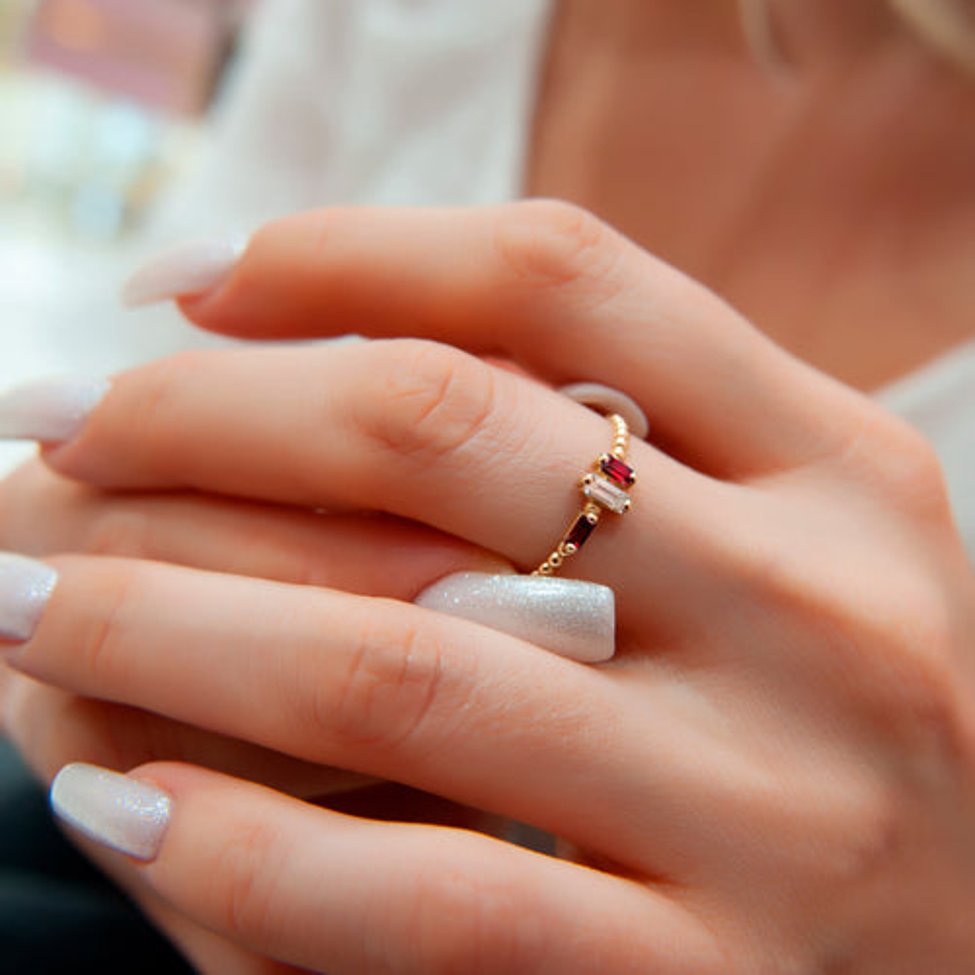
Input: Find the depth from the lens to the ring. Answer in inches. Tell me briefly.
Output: It's about 4.5 inches away.
